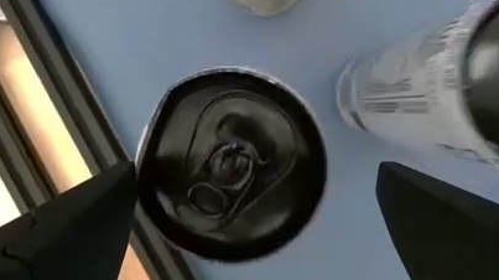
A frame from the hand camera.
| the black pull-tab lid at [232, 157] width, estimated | 5 centimeters. |
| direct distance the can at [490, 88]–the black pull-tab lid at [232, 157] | 7 centimeters. |
